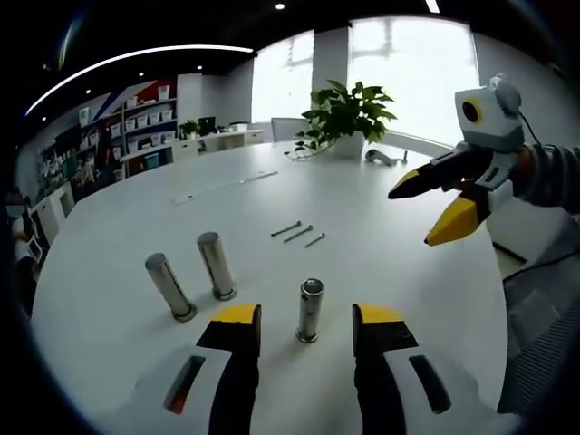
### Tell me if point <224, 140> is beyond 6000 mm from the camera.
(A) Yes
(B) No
(B)

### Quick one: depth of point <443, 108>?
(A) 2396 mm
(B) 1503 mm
(B)

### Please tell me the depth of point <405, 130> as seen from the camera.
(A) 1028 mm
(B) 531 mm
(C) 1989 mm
(C)

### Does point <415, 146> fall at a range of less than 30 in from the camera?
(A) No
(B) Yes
(A)

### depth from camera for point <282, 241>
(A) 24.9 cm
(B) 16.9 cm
(A)

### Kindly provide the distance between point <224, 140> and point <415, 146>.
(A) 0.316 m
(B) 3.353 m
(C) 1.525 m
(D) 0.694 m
(B)

